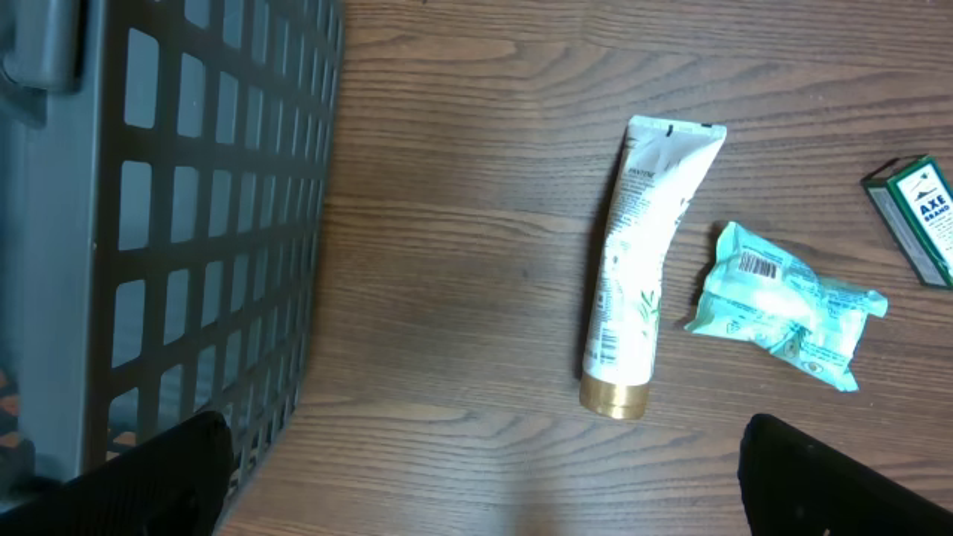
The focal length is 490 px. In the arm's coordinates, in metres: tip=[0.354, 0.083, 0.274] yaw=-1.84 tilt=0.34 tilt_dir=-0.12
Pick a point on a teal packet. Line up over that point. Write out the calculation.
Teal packet: pixel (779, 307)
Going straight down, the gripper lands at: (496, 271)
Offset right in the image: about 0.191 m
Offset up in the image: about -0.016 m
Image right, in the arm's axes = (cos(yaw), sin(yaw)) = (cos(-1.84), sin(-1.84)) = (-0.266, -0.964)
Image up, in the arm's axes = (-sin(yaw), cos(yaw)) = (0.964, -0.266)
Move = offset right * image right + offset up * image up = 0.191 * (-0.266, -0.964) + (-0.016) * (0.964, -0.266) = (-0.066, -0.180) m
Target = tip + move = (0.354, 0.083) + (-0.066, -0.180) = (0.288, -0.097) m
Distance to move = sqrt((-0.066)^2 + (-0.180)^2) = 0.192 m
Lined up to begin with (within 0.02 m)? 0.192 >= 0.02, so no
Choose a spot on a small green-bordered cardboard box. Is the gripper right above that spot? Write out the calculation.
Small green-bordered cardboard box: pixel (909, 188)
Going straight down, the gripper lands at: (496, 271)
Offset right in the image: about 0.275 m
Offset up in the image: about 0.064 m
Image right, in the arm's axes = (cos(yaw), sin(yaw)) = (cos(-1.84), sin(-1.84)) = (-0.266, -0.964)
Image up, in the arm's axes = (-sin(yaw), cos(yaw)) = (0.964, -0.266)
Move = offset right * image right + offset up * image up = 0.275 * (-0.266, -0.964) + 0.064 * (0.964, -0.266) = (-0.011, -0.282) m
Target = tip + move = (0.354, 0.083) + (-0.011, -0.282) = (0.343, -0.199) m
Distance to move = sqrt((-0.011)^2 + (-0.282)^2) = 0.282 m
Lined up (within 0.02 m)? 0.282 >= 0.02, so no
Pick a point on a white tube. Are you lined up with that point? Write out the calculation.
White tube: pixel (670, 151)
Going straight down, the gripper lands at: (496, 271)
Offset right in the image: about 0.111 m
Offset up in the image: about 0.086 m
Image right, in the arm's axes = (cos(yaw), sin(yaw)) = (cos(-1.84), sin(-1.84)) = (-0.266, -0.964)
Image up, in the arm's axes = (-sin(yaw), cos(yaw)) = (0.964, -0.266)
Move = offset right * image right + offset up * image up = 0.111 * (-0.266, -0.964) + 0.086 * (0.964, -0.266) = (0.053, -0.130) m
Target = tip + move = (0.354, 0.083) + (0.053, -0.130) = (0.407, -0.047) m
Distance to move = sqrt(0.053^2 + (-0.130)^2) = 0.140 m
Lined up (within 0.02 m)? 0.140 >= 0.02, so no
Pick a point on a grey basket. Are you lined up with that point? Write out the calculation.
Grey basket: pixel (164, 170)
Going straight down, the gripper lands at: (496, 271)
Offset right in the image: about -0.102 m
Offset up in the image: about 0.057 m
Image right, in the arm's axes = (cos(yaw), sin(yaw)) = (cos(-1.84), sin(-1.84)) = (-0.266, -0.964)
Image up, in the arm's axes = (-sin(yaw), cos(yaw)) = (0.964, -0.266)
Move = offset right * image right + offset up * image up = -0.102 * (-0.266, -0.964) + 0.057 * (0.964, -0.266) = (0.082, 0.083) m
Target = tip + move = (0.354, 0.083) + (0.082, 0.083) = (0.436, 0.166) m
Distance to move = sqrt(0.082^2 + 0.083^2) = 0.117 m
Lined up (within 0.02 m)? 0.117 >= 0.02, so no
